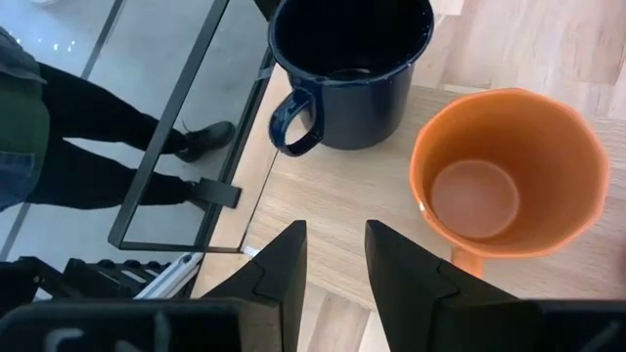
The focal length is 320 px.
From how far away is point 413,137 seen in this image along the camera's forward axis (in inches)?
10.65

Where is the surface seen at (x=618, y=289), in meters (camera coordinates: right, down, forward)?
(0.203, 0.073, 0.207)

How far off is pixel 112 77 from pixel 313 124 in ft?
6.285

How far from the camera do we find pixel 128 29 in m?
1.768

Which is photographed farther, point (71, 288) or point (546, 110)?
point (71, 288)

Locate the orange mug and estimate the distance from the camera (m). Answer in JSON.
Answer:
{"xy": [509, 176], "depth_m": 0.229}

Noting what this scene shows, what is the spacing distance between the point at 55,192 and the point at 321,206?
0.710 meters

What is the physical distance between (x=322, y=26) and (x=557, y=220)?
0.641 feet

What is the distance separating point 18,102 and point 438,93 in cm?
74.1

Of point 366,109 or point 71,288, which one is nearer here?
point 366,109

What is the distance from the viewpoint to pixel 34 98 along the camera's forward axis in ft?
2.047

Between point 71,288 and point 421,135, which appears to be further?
point 71,288

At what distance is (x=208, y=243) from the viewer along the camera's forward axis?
1.172ft

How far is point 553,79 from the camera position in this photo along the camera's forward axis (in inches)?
11.14

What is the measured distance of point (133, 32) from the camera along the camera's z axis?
1748 millimetres

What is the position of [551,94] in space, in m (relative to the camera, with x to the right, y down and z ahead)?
(0.216, -0.076, 0.281)

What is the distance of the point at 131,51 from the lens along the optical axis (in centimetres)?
171.3

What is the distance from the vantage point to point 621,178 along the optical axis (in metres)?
0.219
